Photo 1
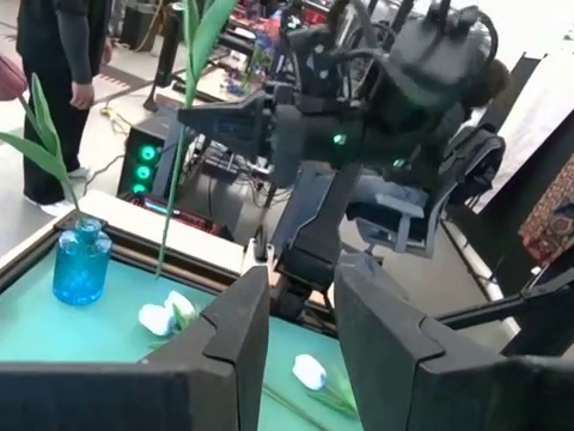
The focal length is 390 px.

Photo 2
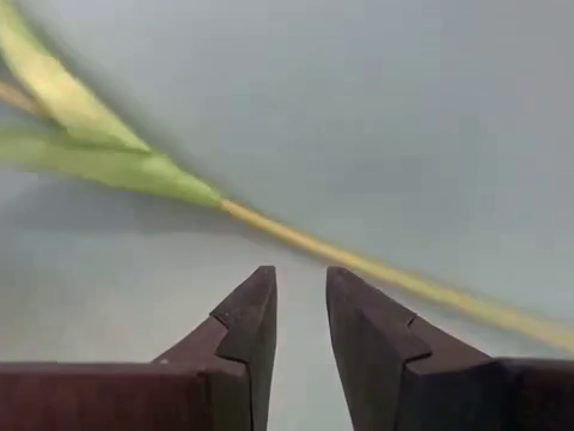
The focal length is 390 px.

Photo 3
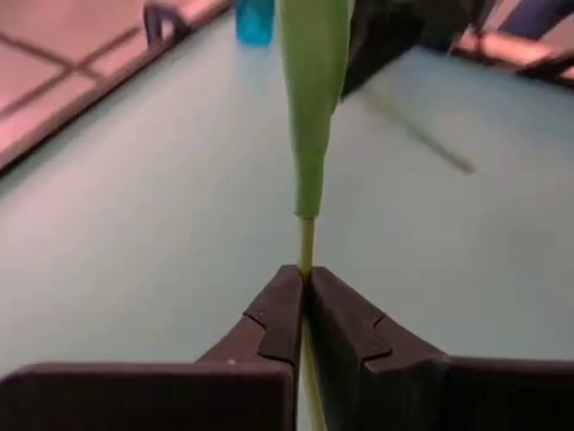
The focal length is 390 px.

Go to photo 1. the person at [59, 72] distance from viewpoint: 1.53 metres.
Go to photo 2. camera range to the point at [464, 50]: 0.12 metres.
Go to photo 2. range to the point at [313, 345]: 0.16 metres.
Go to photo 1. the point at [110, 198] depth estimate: 0.72 metres.
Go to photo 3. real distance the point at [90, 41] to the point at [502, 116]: 2.34 metres.
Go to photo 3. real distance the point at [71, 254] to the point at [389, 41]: 0.35 metres.
